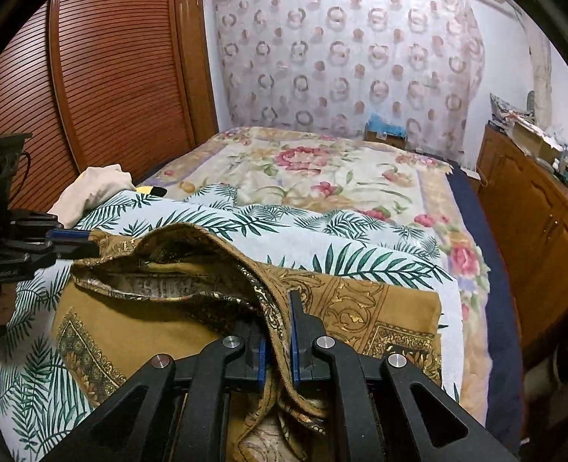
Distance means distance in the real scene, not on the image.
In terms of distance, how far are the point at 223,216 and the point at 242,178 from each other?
0.636 m

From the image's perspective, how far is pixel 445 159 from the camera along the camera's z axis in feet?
4.820

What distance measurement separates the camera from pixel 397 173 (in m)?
0.881

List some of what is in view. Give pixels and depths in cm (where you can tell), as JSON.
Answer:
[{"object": "floral bedspread", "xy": [318, 170], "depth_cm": 89.3}, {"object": "slatted wardrobe", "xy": [111, 75], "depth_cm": 59.6}, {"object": "cream garment", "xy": [92, 192]}]

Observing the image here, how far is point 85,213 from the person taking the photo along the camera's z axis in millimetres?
262

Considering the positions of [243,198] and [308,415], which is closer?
[308,415]

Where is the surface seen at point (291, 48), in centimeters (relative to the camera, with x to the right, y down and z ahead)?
(6.9, -142.4, 143.4)

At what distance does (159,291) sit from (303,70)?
6.298ft

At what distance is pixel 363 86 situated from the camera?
1.462 metres

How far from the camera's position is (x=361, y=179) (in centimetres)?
83.6

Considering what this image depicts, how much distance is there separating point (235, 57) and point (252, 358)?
2.213 meters

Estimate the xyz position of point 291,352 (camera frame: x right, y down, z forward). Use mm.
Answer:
(3, 46, 81)

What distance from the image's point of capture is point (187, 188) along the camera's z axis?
786 millimetres

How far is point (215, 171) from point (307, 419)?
931 mm

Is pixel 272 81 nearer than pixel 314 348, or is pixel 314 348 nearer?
pixel 314 348

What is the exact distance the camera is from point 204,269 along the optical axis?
0.128 m

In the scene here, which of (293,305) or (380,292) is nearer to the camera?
(293,305)

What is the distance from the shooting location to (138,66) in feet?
2.284
